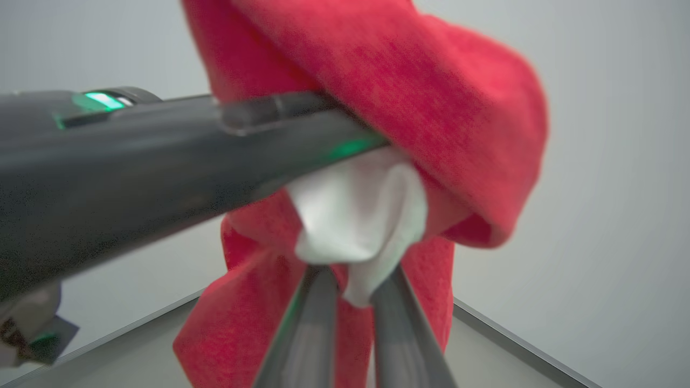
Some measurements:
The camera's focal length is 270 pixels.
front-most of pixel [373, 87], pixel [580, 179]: Pixel [373, 87].
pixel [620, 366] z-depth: 470 millimetres.
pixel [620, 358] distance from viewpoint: 467 millimetres.
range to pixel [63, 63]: 413 millimetres.
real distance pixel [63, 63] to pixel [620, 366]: 1138 millimetres.
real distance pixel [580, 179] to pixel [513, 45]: 259 millimetres.
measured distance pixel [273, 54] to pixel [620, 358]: 756 millimetres.
